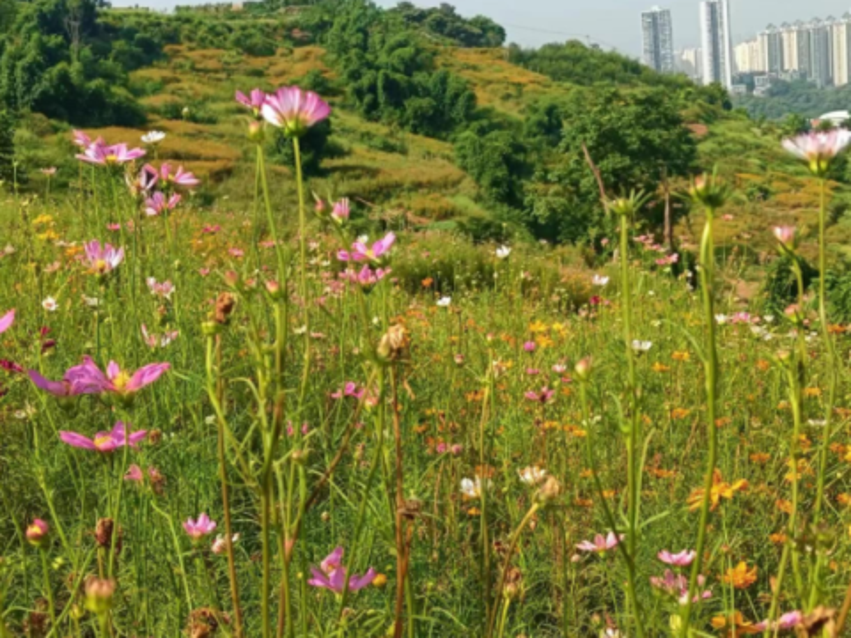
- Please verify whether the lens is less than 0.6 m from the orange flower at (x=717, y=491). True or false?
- False.
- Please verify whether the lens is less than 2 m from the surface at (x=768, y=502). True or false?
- True.
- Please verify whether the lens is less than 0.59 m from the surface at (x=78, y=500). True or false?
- False.
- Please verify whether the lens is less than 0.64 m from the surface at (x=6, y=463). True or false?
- False.
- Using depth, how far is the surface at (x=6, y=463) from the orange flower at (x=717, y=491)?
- I get 75.2 cm.
